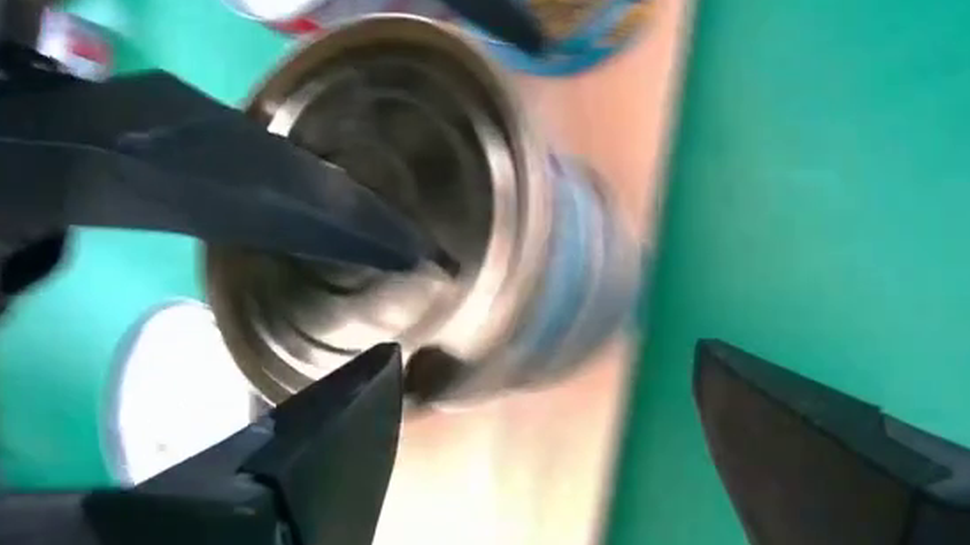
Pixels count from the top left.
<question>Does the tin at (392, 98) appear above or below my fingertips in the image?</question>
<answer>The tin at (392, 98) appears above the fingertips in the image.</answer>
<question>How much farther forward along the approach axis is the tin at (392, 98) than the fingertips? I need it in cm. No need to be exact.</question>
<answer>3cm along the approach axis.</answer>
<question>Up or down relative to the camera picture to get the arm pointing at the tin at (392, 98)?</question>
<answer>Up, in the camera frame.</answer>
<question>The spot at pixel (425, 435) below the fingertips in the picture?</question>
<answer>Yes.</answer>
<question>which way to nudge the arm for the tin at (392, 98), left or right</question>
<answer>The tin at (392, 98)? left.</answer>
